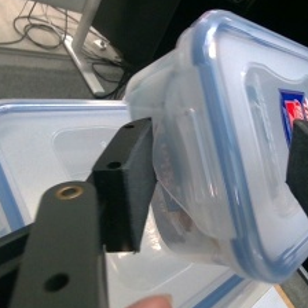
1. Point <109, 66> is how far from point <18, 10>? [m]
0.592m.
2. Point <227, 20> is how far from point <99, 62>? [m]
1.974m.
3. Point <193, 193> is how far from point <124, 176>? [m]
0.042m.
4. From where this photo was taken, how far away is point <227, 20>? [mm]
110mm.
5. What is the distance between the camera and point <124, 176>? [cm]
8.5cm.
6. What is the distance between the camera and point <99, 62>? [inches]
77.8in.
